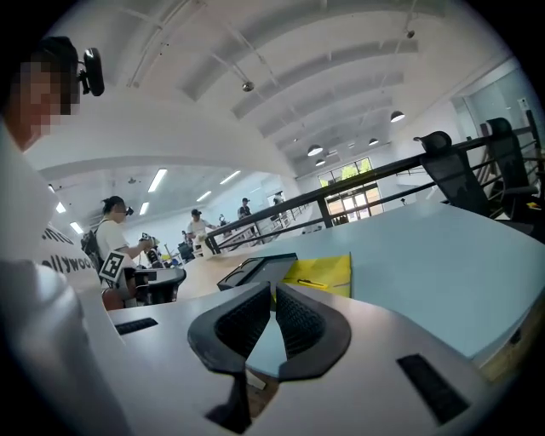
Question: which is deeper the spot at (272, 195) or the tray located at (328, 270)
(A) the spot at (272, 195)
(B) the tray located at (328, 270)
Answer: A

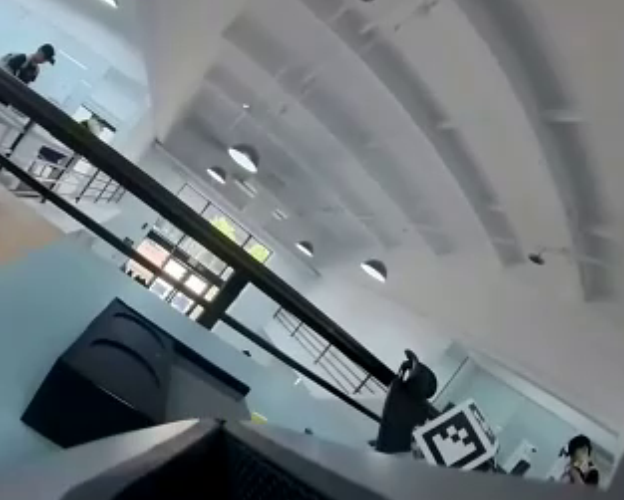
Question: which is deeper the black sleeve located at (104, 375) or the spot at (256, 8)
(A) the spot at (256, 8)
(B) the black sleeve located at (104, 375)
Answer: A

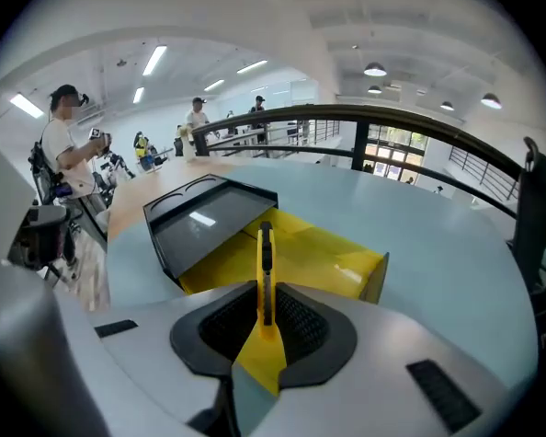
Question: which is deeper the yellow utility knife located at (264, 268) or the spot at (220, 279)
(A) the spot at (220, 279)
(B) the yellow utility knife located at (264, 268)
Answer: A

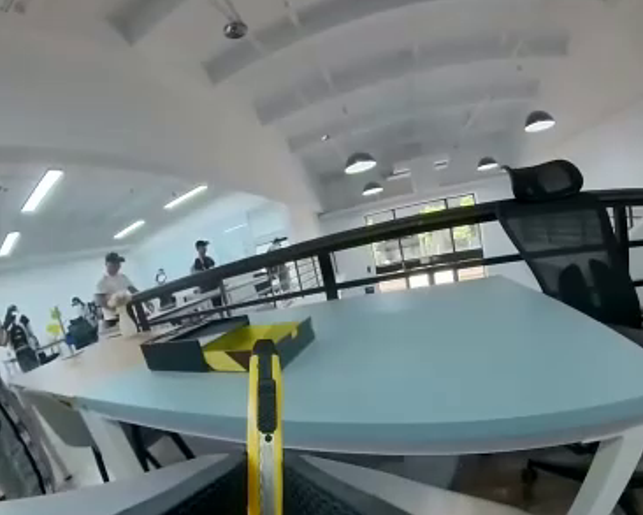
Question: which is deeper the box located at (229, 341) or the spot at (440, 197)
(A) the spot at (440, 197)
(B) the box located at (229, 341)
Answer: A

